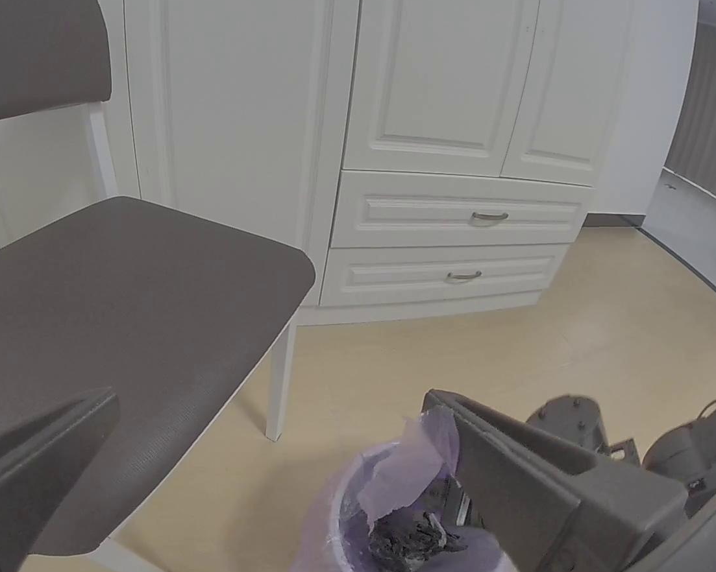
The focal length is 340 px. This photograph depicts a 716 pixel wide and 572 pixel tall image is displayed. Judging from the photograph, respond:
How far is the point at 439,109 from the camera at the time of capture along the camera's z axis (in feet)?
2.060

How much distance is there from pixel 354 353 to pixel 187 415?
2.230 feet

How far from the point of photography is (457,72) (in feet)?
1.929

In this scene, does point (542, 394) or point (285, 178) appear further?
point (542, 394)

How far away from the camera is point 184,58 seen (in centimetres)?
41.9

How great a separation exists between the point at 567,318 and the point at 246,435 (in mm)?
1109

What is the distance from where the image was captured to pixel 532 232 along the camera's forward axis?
36.45 inches

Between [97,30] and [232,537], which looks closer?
[97,30]

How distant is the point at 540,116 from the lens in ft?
2.329

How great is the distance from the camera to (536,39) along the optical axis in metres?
0.587

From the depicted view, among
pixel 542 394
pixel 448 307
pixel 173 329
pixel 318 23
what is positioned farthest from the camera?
pixel 448 307

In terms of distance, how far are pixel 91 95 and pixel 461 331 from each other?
3.449ft

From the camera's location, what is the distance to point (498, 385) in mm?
879

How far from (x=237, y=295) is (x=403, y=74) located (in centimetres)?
51.3

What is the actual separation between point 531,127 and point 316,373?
76.8cm

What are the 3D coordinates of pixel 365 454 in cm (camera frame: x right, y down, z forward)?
(1.7, 21.7, 42.6)

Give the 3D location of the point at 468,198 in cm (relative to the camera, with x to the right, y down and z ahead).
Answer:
(26.5, -19.7, 78.3)

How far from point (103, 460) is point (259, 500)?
46.5 cm

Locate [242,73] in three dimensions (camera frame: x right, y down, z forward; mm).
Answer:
(-181, -357, 470)

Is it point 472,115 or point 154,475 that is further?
point 472,115

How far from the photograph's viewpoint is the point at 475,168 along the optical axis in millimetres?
742

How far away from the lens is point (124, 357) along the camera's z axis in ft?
0.749

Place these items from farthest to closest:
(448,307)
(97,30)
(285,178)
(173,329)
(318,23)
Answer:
(448,307) > (285,178) > (318,23) > (97,30) > (173,329)
